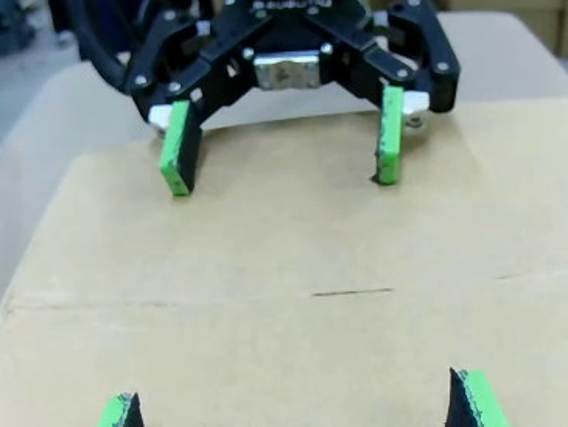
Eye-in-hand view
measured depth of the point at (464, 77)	0.534 m
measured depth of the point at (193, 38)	0.274 m
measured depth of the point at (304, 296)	0.188 m
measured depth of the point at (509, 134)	0.252 m
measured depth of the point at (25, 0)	3.882 m
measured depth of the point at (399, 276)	0.191 m
